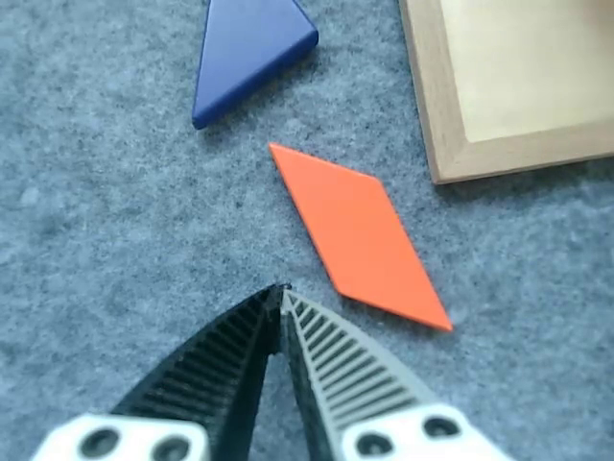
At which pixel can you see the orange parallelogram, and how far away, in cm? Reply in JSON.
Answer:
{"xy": [365, 235], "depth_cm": 12.2}

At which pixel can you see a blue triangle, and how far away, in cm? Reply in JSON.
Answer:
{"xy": [250, 49], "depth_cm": 12.7}

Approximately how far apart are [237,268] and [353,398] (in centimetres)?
6.2

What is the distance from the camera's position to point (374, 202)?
0.123 metres

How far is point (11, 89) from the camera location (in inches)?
5.41

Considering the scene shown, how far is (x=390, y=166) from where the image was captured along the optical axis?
0.434ft

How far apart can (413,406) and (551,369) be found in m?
0.072

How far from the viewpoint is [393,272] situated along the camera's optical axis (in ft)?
0.399

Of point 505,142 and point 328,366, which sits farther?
point 505,142

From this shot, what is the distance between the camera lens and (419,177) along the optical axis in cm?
13.2

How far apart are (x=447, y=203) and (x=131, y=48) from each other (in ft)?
0.358

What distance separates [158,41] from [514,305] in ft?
0.444

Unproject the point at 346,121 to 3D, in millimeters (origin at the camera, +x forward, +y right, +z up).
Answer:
(133, 12, 34)

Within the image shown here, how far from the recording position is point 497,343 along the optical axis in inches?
5.07

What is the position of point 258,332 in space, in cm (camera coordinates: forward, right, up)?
(10.4, -1.2, -2.4)

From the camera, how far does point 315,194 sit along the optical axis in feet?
0.405

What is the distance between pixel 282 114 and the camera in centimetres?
13.4
